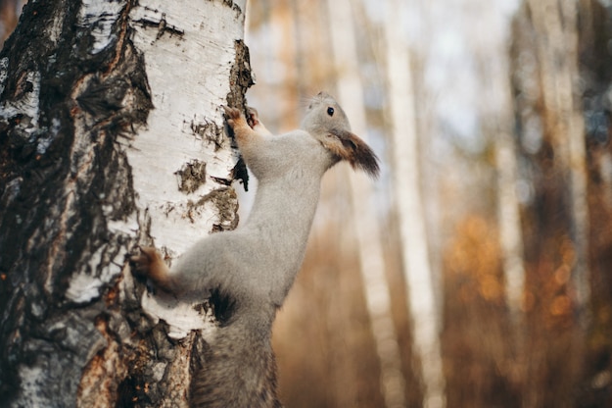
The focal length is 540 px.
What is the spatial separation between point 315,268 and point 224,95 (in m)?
8.31

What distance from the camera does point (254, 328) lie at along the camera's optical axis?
2.16 metres

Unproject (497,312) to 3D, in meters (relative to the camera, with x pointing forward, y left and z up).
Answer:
(8.45, -3.03, -1.71)

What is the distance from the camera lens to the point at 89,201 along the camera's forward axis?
168 centimetres

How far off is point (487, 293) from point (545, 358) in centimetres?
249

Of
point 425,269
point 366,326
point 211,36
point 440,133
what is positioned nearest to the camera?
point 211,36

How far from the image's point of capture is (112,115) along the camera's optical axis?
1782mm

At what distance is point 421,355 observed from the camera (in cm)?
802

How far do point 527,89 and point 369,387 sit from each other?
1306cm

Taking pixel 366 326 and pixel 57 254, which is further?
pixel 366 326

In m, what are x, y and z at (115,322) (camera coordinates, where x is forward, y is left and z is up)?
(1.65, 0.59, -0.36)

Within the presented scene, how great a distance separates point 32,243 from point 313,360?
8.29 metres

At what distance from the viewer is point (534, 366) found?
7.19 m

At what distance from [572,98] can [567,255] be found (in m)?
3.83

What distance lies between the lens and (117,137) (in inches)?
69.7

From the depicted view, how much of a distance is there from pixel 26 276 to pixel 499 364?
7189 mm

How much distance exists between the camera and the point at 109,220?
1.70m

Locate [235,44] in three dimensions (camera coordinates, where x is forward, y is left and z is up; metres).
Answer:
(2.22, 0.29, 0.66)

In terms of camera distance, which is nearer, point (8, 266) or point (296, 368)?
point (8, 266)

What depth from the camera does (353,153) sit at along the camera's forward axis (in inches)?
133

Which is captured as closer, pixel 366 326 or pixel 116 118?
pixel 116 118

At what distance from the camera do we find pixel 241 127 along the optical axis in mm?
2457

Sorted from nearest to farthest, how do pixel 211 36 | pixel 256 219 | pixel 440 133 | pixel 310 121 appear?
pixel 211 36, pixel 256 219, pixel 310 121, pixel 440 133
